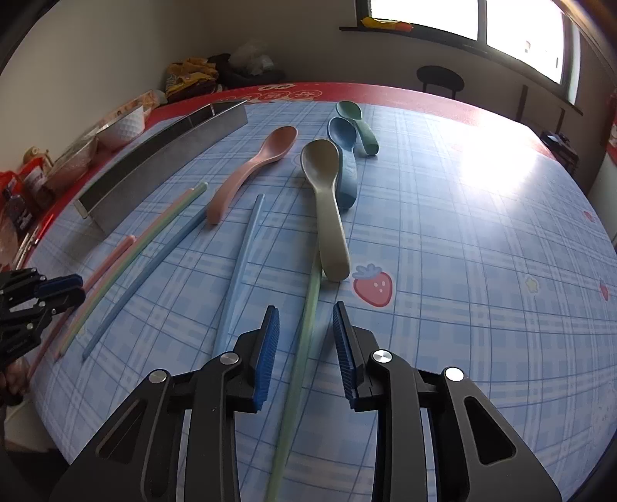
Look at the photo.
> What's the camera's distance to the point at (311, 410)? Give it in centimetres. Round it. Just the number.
10
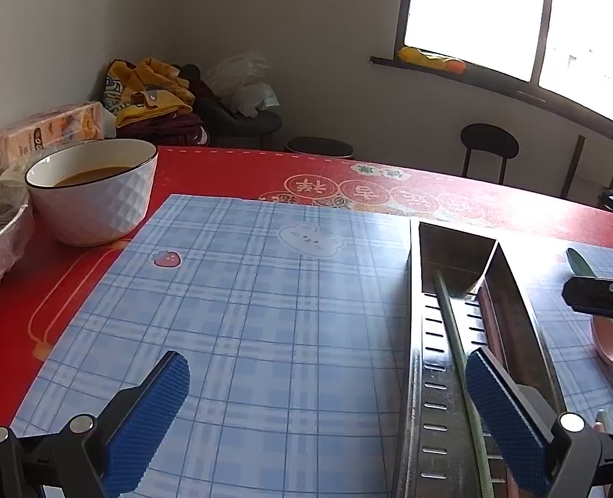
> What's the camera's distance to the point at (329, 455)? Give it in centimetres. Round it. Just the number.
15
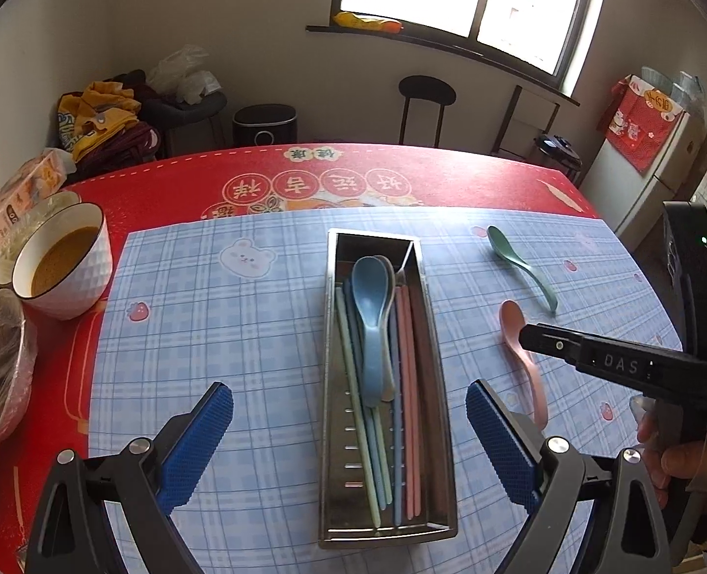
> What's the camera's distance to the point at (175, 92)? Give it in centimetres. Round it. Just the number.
69
